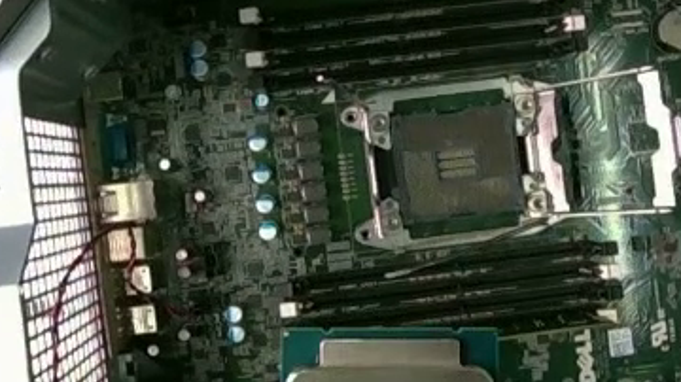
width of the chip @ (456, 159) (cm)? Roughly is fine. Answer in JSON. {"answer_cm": 6}
